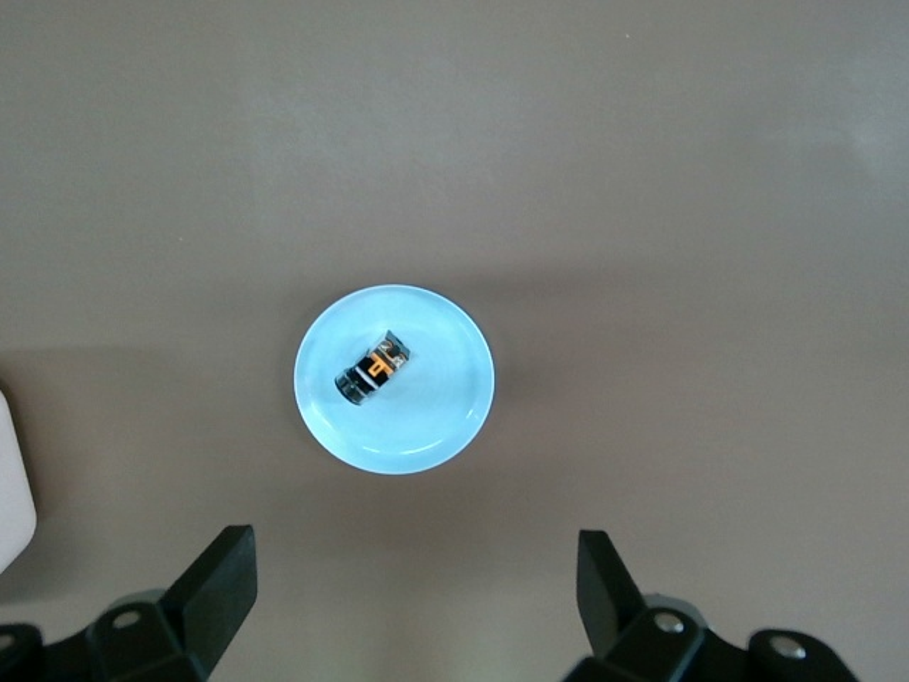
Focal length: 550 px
The orange switch located at <374, 370> sits 33.1 centimeters from the gripper's fingertips.
Along where the gripper points, the separation between its tips and the blue plate located at <443, 411> is 37.0 centimeters.
